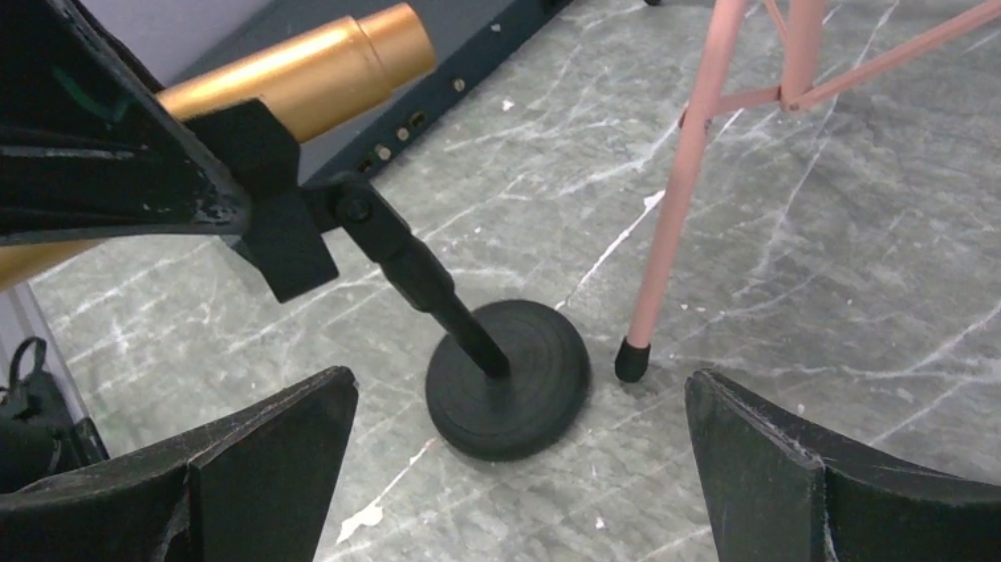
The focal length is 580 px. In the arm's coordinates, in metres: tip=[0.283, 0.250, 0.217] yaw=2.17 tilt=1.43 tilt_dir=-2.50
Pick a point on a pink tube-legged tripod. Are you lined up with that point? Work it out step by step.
Pink tube-legged tripod: pixel (798, 92)
Going straight down, the gripper lands at: (636, 530)
Error right in the picture ≈ 0.132 m
Error up in the picture ≈ 0.250 m
Picture right, in the arm's axes = (cos(yaw), sin(yaw)) = (cos(2.17), sin(2.17)) = (-0.564, 0.826)
Picture up, in the arm's axes = (-sin(yaw), cos(yaw)) = (-0.826, -0.564)
Move = error right * picture right + error up * picture up = 0.132 * (-0.564, 0.826) + 0.250 * (-0.826, -0.564) = (-0.281, -0.032) m
Target = tip + move = (0.283, 0.250) + (-0.281, -0.032) = (0.002, 0.218) m
Length of the move = sqrt((-0.281)^2 + (-0.032)^2) = 0.283 m
Lined up (within 0.02 m)? 0.283 >= 0.02, so no
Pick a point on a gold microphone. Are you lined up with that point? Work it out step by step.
Gold microphone: pixel (334, 72)
Going straight down, the gripper lands at: (636, 530)
Error right in the picture ≈ -0.042 m
Error up in the picture ≈ 0.080 m
Picture right, in the arm's axes = (cos(yaw), sin(yaw)) = (cos(2.17), sin(2.17)) = (-0.564, 0.826)
Picture up, in the arm's axes = (-sin(yaw), cos(yaw)) = (-0.826, -0.564)
Move = error right * picture right + error up * picture up = -0.042 * (-0.564, 0.826) + 0.080 * (-0.826, -0.564) = (-0.042, -0.080) m
Target = tip + move = (0.283, 0.250) + (-0.042, -0.080) = (0.241, 0.170) m
Length of the move = sqrt((-0.042)^2 + (-0.080)^2) = 0.090 m
Lined up (within 0.02 m)? 0.090 >= 0.02, so no
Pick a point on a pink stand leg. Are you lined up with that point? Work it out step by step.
Pink stand leg: pixel (631, 365)
Going straight down, the gripper lands at: (636, 530)
Error right in the picture ≈ 0.006 m
Error up in the picture ≈ 0.090 m
Picture right, in the arm's axes = (cos(yaw), sin(yaw)) = (cos(2.17), sin(2.17)) = (-0.564, 0.826)
Picture up, in the arm's axes = (-sin(yaw), cos(yaw)) = (-0.826, -0.564)
Move = error right * picture right + error up * picture up = 0.006 * (-0.564, 0.826) + 0.090 * (-0.826, -0.564) = (-0.078, -0.046) m
Target = tip + move = (0.283, 0.250) + (-0.078, -0.046) = (0.205, 0.204) m
Length of the move = sqrt((-0.078)^2 + (-0.046)^2) = 0.091 m
Lined up (within 0.02 m)? 0.091 >= 0.02, so no
